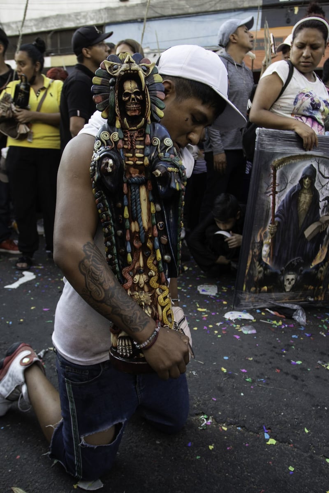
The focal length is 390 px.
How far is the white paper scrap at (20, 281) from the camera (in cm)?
381.8
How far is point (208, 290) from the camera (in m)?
3.61
